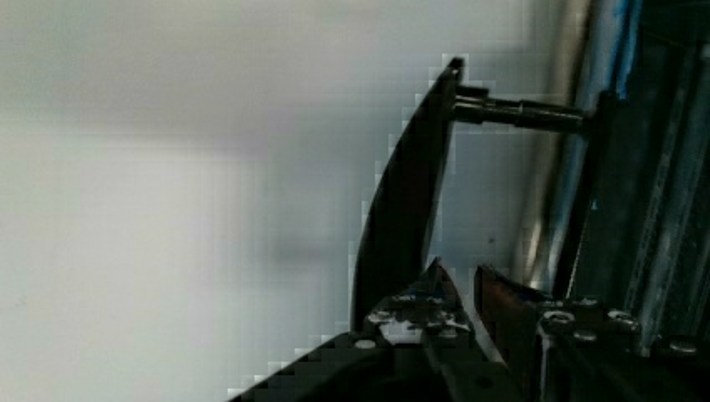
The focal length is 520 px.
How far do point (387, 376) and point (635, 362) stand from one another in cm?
4.8

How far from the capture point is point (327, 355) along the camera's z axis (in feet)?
0.335

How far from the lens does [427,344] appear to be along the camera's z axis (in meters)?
0.107

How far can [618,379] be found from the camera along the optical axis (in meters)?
0.097

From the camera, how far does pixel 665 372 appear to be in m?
0.091

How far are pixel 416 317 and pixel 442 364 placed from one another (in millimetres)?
33

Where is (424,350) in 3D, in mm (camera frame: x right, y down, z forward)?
(13, 32, 105)

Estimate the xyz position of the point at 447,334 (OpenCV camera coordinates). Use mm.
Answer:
(19, 30, 113)

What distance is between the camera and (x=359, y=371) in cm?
10.1

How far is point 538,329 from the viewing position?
0.125 m

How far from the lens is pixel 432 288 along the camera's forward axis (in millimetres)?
147

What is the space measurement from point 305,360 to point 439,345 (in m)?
0.027

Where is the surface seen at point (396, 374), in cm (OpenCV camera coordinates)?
(0.7, 3.7, 10.6)

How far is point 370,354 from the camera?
0.105m

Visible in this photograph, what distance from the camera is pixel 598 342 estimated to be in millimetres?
114

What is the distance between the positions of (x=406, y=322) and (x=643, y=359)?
0.161ft
